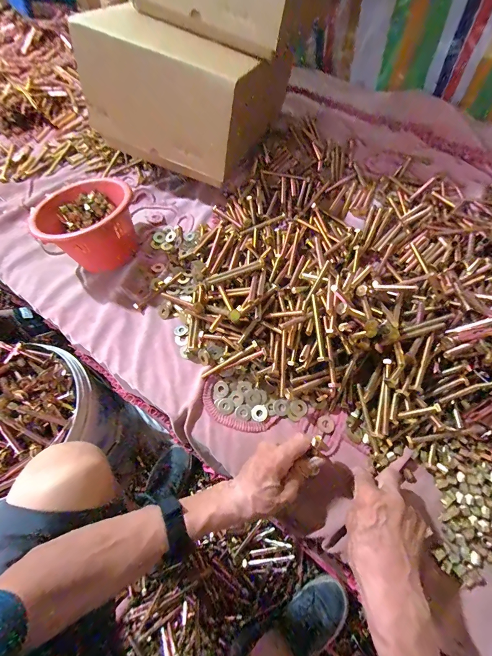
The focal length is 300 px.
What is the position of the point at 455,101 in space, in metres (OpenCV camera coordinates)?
(0.513, -0.556, 0.727)

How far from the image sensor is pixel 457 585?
14.27 inches

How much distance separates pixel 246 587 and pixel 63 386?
1.906 ft

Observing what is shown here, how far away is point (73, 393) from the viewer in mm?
596

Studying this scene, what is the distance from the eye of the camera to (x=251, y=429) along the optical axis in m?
0.448

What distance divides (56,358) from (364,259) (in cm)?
65.0

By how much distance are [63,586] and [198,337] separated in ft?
1.063

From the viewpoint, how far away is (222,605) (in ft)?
2.113

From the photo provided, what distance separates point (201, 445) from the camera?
46.2cm

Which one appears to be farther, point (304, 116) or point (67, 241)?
point (304, 116)

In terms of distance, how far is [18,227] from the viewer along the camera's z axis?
2.082 ft

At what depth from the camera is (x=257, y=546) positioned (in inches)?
26.16

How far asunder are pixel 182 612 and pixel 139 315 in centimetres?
66.0

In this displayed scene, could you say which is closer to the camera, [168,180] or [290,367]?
[290,367]

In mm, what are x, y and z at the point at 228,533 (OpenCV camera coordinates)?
(-39, 469, 677)

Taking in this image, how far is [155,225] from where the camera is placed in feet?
2.082

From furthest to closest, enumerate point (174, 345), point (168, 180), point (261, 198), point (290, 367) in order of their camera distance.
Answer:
point (168, 180)
point (261, 198)
point (174, 345)
point (290, 367)

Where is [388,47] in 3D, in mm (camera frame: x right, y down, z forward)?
(359, -705, 747)

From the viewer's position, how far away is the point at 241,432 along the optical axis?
447 millimetres

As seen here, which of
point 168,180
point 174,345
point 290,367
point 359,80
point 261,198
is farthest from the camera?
point 359,80

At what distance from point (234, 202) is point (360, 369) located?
16.91 inches

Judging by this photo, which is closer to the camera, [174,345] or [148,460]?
[174,345]

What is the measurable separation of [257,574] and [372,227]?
77.3cm
